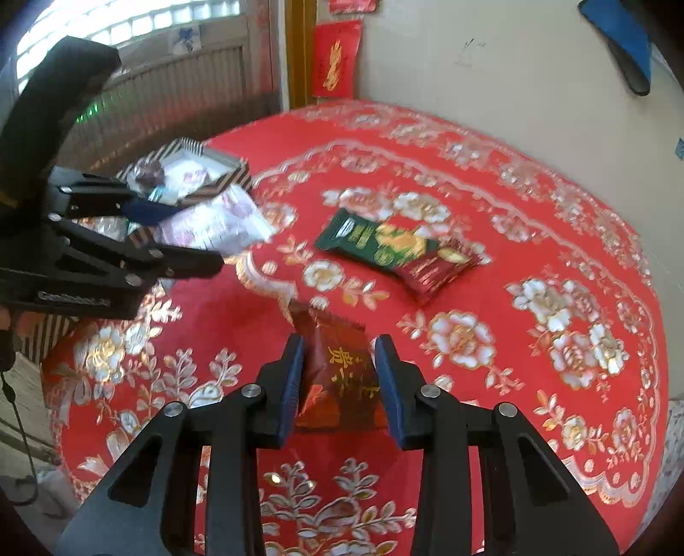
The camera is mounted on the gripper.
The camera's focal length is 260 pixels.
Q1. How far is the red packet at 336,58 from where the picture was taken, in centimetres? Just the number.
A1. 56.0

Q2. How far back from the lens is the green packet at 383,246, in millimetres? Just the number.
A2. 206

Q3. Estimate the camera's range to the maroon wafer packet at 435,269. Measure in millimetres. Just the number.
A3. 185

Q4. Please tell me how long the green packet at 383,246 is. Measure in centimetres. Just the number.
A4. 8.0

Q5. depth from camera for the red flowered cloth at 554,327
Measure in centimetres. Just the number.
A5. 16.6

